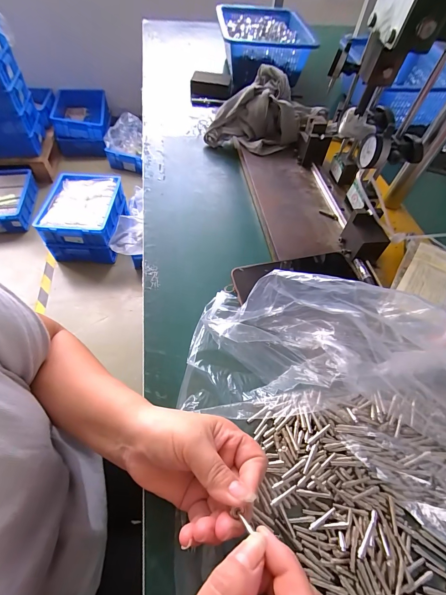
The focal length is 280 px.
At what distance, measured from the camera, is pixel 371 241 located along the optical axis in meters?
0.388

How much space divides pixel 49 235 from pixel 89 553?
1.331m

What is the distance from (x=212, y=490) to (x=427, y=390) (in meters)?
0.249

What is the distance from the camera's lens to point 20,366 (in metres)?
0.264

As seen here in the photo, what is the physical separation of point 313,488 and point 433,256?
1.097 feet

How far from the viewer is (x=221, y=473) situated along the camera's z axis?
0.194 metres

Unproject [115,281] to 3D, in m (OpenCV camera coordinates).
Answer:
(-0.524, -0.065, 1.385)

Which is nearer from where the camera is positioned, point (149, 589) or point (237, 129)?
point (149, 589)

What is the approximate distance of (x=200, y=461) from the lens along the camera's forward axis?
0.197 m

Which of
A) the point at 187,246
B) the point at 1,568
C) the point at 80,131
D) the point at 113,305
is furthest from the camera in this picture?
the point at 80,131

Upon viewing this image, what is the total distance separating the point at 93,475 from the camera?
1.198 feet

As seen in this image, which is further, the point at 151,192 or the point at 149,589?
the point at 151,192

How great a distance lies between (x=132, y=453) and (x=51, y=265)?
56.98 inches

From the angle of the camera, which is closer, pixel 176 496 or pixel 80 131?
pixel 176 496

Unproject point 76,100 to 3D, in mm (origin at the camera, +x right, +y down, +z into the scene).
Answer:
(-1118, -1474, 2310)

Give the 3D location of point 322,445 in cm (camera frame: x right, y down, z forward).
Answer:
(9.7, 14.6, 26.3)

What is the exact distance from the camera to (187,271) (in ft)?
1.357

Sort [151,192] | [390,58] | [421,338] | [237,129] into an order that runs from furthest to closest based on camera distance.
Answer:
[237,129] → [151,192] → [390,58] → [421,338]

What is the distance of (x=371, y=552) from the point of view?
212 mm

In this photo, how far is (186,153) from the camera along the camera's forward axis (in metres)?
0.610

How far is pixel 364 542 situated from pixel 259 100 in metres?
0.674

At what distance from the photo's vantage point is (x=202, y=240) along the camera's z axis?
461 millimetres

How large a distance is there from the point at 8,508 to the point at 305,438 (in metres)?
0.253
